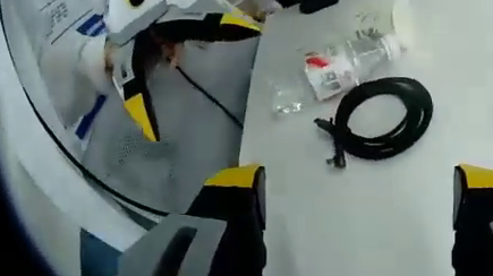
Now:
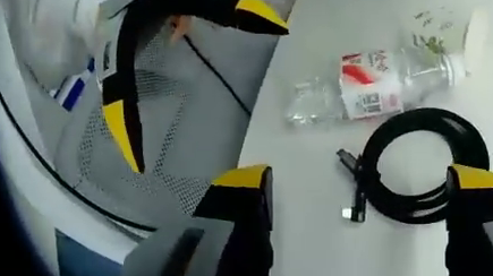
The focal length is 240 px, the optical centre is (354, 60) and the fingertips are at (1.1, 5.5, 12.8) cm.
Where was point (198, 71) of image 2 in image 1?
[193, 93]
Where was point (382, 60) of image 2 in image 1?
[333, 49]
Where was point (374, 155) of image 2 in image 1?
[344, 118]
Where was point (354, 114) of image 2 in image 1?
[322, 95]
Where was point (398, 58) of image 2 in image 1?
[346, 47]
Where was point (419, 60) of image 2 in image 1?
[362, 45]
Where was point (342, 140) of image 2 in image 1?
[317, 114]
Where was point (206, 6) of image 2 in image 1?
[196, 31]
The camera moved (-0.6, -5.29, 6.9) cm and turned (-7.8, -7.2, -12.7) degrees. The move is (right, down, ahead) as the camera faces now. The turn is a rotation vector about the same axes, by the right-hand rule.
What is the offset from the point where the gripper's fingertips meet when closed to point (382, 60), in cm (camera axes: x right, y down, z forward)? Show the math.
Match in image 1: (333, 49)
Lens distortion: small
With the camera's turn undone = (333, 49) rotated by (7.8, 7.2, 12.7) degrees = (370, 15)
Shift in y = 15 − 60 = -45 px
Pixels from centre = 15 − 60 = -45 px
Depth = (focal length × move down − pixels from centre × move ahead) / shift = (240 × (-5.29) − (-45) × 6.9) / (-45) = (-1269.6 − (-310.5)) / (-45) = -959.1 / (-45) = 21.3 cm
Right of the camera = (x − centre x) × depth / focal length = (382 − 354) × 21.3 / 240 = 2.5 cm
Down from the camera = (y − centre y) × depth / focal length = (60 − 60) × 21.3 / 240 = 0.0 cm
Offset = (right, down, depth) − fingertips = (2.5, 0.0, 21.3) − (1.1, 5.5, 12.8) = (1.4, -5.5, 8.5) cm
Would the fingertips close on that exact spot? no
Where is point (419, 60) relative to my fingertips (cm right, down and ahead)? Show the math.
Match in image 1: (362, 45)
Lens distortion: small
With the camera's turn undone = (362, 45) rotated by (7.8, 7.2, 12.7) degrees = (400, 17)
Shift in y = 17 − 60 = -43 px
Pixels from centre = 17 − 60 = -43 px
Depth = (focal length × move down − pixels from centre × move ahead) / shift = (240 × (-5.29) − (-43) × 6.9) / (-43) = (-1269.6 − (-296.7)) / (-43) = -972.9 / (-43) = 22.6 cm
Right of the camera ≈ 6.3 cm
Down from the camera ≈ 0.0 cm
Offset = (right, down, depth) − fingertips = (6.3, 0.0, 22.6) − (1.1, 5.5, 12.8) = (5.2, -5.5, 9.8) cm
Would the fingertips close on that exact spot? no
